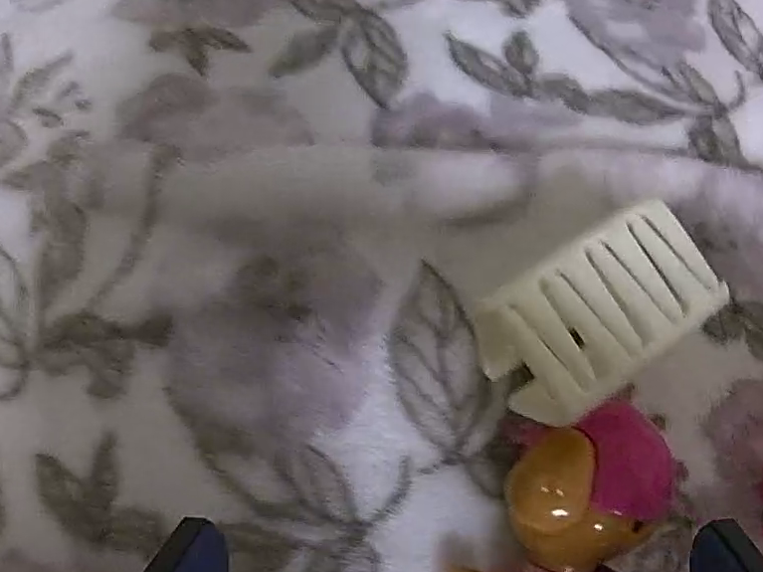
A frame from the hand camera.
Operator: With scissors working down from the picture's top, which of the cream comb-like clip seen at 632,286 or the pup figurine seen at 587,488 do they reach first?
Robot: the cream comb-like clip
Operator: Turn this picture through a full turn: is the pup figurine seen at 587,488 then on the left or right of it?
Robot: right
